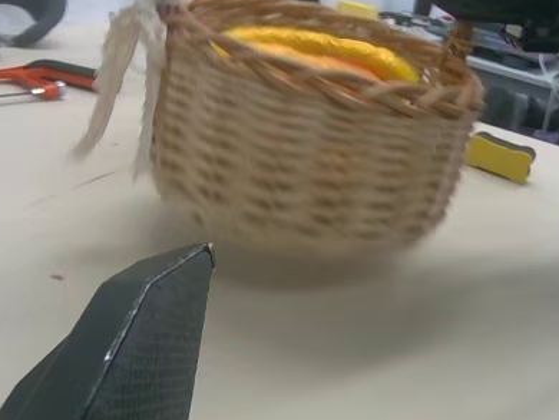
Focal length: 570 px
Between the spot at pixel x=83, y=330 and the spot at pixel x=50, y=5, the one more in the foreground is the spot at pixel x=83, y=330.
From the viewpoint of this photo, the spot at pixel x=142, y=297 is 7 cm away.
Out of the spot at pixel x=138, y=361 and the spot at pixel x=344, y=139, closest to the camera is the spot at pixel x=138, y=361.
Of the spot at pixel x=161, y=308 and the spot at pixel x=512, y=174, the more distant from the viewpoint is the spot at pixel x=512, y=174.
The distance separating the spot at pixel x=50, y=5 and the spot at pixel x=142, y=297 is roughly 76 cm.
